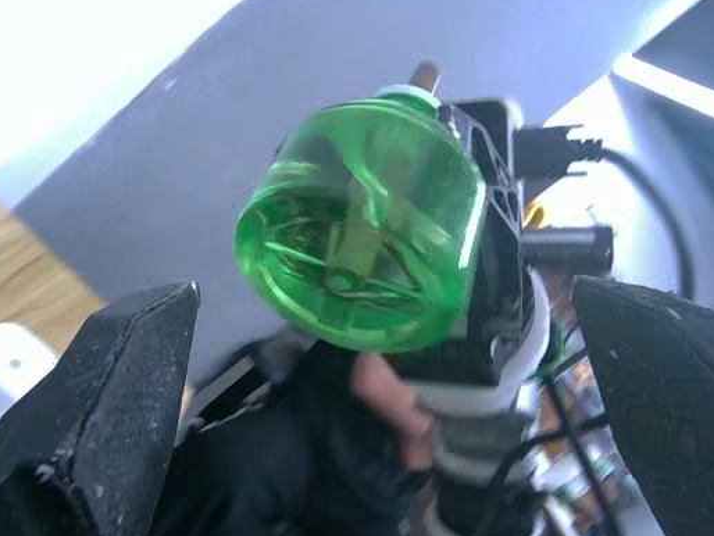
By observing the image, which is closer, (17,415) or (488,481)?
(17,415)

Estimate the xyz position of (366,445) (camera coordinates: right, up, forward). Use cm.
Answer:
(1.5, -31.8, 100.3)

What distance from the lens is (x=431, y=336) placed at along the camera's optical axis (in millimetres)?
112

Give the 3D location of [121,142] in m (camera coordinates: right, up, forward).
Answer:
(-0.320, 0.171, 0.732)

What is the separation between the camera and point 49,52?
1.375 ft

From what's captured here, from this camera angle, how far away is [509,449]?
0.272 metres

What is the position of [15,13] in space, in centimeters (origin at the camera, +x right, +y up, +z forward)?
(-21.7, 16.2, 33.6)

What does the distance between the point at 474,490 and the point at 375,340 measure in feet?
0.669

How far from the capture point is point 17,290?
448 mm

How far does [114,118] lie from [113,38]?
0.253 metres

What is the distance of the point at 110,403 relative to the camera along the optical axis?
0.217 ft

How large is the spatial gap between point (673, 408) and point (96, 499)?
0.244 feet

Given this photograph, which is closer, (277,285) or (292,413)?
(277,285)

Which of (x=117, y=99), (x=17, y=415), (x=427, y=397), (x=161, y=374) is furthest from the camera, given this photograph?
(x=117, y=99)

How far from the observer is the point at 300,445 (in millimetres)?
1007

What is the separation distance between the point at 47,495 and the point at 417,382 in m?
0.157

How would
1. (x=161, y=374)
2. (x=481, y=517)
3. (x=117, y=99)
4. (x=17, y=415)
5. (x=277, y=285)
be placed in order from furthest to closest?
(x=117, y=99) > (x=481, y=517) > (x=277, y=285) > (x=161, y=374) > (x=17, y=415)

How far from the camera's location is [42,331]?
44.0cm

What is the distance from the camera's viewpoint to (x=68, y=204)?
2.488 ft

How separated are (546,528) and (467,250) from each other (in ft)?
0.815

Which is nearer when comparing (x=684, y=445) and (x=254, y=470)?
(x=684, y=445)

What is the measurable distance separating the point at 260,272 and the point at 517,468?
21.9cm

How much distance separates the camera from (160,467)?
0.082m
